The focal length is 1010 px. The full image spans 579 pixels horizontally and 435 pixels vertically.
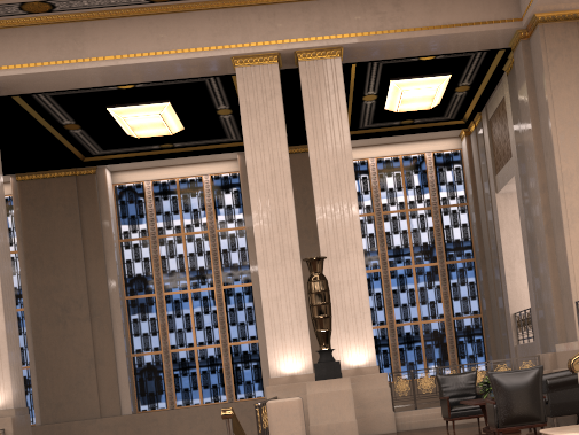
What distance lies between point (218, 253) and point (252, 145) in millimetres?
7502

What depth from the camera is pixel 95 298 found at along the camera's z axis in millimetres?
23291

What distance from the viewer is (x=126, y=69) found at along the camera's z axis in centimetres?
1717

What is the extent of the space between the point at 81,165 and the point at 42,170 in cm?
86

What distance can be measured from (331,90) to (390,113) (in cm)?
538

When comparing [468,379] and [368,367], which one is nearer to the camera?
[468,379]

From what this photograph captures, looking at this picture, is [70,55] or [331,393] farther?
[70,55]

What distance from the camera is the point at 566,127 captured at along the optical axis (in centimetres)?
1595

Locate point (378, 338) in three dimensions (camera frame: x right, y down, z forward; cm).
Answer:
(209, 282, 2354)

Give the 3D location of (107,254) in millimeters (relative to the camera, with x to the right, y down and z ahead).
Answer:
(-4104, 863, 23488)

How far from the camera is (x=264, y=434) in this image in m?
11.8

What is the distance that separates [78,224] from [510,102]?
10268 mm

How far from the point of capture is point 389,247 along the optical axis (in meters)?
23.9

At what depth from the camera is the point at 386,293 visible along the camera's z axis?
2368 cm

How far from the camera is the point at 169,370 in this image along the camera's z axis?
23.6 m

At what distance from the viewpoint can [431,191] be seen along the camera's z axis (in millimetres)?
24021

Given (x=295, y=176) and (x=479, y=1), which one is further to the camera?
(x=295, y=176)

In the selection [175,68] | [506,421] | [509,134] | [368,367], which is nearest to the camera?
[506,421]

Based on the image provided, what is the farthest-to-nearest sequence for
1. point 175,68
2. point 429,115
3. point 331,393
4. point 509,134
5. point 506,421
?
1. point 429,115
2. point 509,134
3. point 175,68
4. point 331,393
5. point 506,421

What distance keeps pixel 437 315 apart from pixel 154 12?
10.3 m

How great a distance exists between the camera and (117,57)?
16928 millimetres

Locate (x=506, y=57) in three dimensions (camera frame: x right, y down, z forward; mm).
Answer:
(3943, -2890, 18490)

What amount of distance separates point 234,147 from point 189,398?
5862 mm
